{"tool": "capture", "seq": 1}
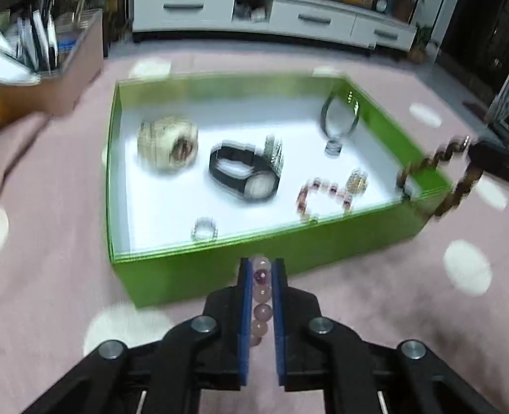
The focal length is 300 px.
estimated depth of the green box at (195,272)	17.8 centimeters
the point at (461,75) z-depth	210.4 centimeters
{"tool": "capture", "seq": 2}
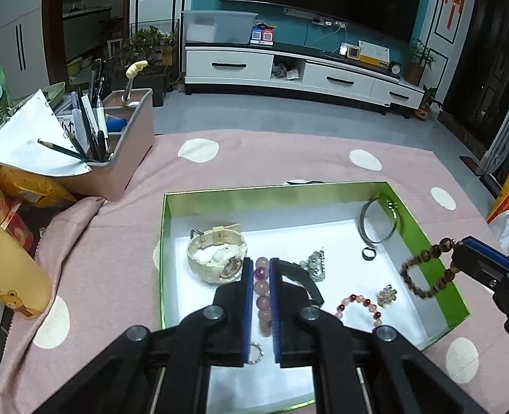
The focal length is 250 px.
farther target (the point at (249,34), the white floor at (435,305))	the point at (249,34)
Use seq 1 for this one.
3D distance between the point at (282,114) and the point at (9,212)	33.4 centimeters
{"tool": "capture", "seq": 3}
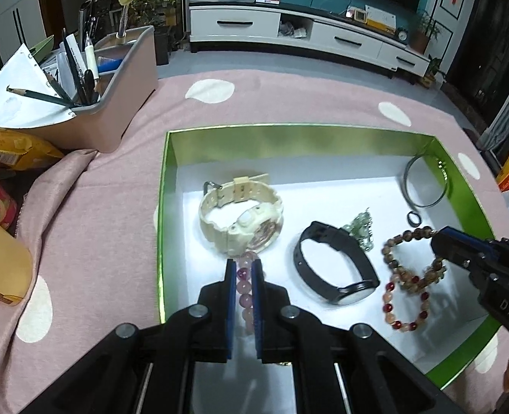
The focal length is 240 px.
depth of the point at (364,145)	19.6 centimeters
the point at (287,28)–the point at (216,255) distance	174.1 centimeters
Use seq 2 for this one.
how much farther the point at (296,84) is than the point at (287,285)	153.8 centimeters
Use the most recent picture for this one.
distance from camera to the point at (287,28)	130.1 centimeters
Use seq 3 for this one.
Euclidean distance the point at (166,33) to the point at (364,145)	149.7 centimeters
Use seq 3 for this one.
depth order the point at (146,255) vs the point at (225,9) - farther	the point at (225,9)
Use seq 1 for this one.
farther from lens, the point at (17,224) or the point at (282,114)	the point at (282,114)
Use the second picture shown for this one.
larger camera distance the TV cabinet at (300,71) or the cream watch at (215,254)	the TV cabinet
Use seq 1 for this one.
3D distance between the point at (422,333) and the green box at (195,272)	19.5 centimeters
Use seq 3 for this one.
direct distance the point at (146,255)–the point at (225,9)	160.5 centimeters
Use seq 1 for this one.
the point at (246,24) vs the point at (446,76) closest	the point at (246,24)
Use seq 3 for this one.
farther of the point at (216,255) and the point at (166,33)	the point at (166,33)
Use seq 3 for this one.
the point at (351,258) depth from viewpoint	18.3 centimeters
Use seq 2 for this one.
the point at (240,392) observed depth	17.6 centimeters
